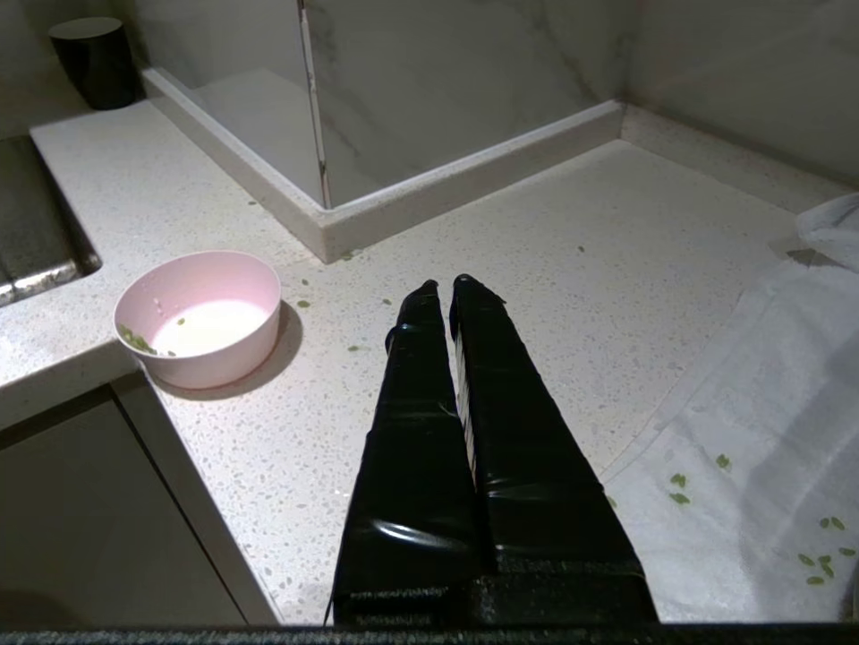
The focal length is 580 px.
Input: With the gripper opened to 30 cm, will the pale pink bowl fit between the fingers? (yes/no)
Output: Yes
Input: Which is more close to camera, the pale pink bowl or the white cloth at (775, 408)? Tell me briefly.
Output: It looks like the white cloth is nearer.
